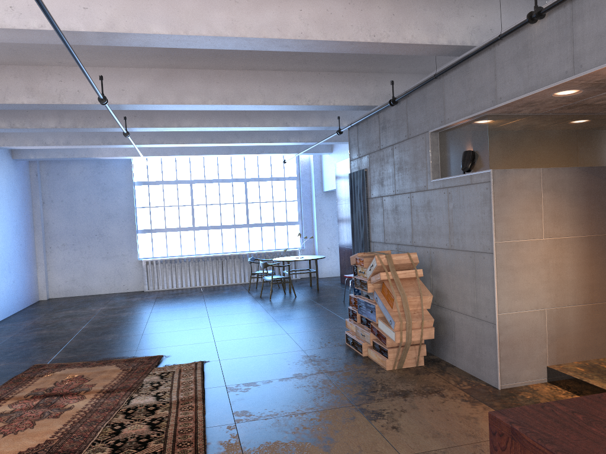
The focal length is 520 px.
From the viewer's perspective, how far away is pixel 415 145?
6605 mm

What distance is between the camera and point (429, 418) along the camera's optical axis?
176 inches

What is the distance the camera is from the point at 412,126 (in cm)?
667

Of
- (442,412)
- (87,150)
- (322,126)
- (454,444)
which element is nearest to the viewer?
(454,444)

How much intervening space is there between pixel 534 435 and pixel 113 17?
15.0 ft

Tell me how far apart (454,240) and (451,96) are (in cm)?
157

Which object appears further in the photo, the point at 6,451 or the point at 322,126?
the point at 322,126

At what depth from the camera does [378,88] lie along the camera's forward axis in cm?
819

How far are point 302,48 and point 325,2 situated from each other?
1.56 feet

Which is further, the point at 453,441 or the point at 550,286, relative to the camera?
the point at 550,286

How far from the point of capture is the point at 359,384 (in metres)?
5.48

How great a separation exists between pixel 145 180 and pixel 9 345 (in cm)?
698

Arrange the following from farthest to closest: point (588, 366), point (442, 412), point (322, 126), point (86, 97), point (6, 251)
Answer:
1. point (6, 251)
2. point (322, 126)
3. point (86, 97)
4. point (588, 366)
5. point (442, 412)

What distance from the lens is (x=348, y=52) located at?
545 cm

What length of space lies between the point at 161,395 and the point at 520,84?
4550 mm

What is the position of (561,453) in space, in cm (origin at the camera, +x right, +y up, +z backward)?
(77, -70, -171)

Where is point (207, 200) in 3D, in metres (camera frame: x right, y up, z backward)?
(-3.34, 1.07, -14.86)

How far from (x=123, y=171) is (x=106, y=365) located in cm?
869

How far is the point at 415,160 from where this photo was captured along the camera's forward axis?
663 cm

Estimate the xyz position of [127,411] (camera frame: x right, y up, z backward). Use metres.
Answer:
(-1.89, -1.65, -5.00)

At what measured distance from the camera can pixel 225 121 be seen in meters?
9.39

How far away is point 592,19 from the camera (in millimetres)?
3701

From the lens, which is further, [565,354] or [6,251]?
[6,251]
